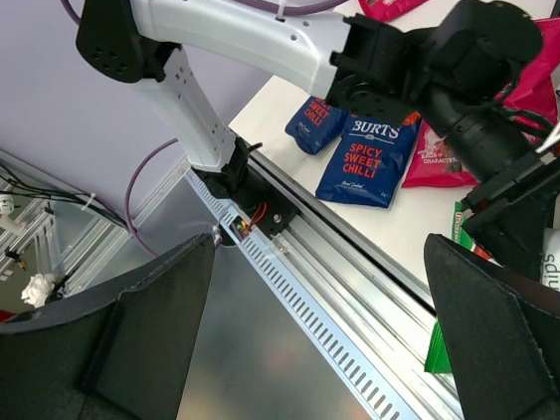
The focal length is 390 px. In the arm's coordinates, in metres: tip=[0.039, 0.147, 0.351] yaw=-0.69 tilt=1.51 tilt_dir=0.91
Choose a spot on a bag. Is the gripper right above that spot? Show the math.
Bag: at (363, 173)
Going straight down, the gripper lands at: (491, 378)
Gap right in the picture ≈ -0.108 m
Gap up in the picture ≈ 0.284 m
Picture right, in the arm's axes = (cos(yaw), sin(yaw)) = (cos(-0.69), sin(-0.69)) = (0.771, -0.637)
Picture up, in the arm's axes = (-sin(yaw), cos(yaw)) = (0.637, 0.771)
Move = gap right × picture right + gap up × picture up = -0.108 × (0.771, -0.637) + 0.284 × (0.637, 0.771) = (0.098, 0.288) m
Target = tip + move = (0.039, 0.147) + (0.098, 0.288) = (0.137, 0.435) m
Length of the move = √(0.098² + 0.288²) = 0.304 m
Lined up (within 0.02 m)? 0.304 ≥ 0.02, so no
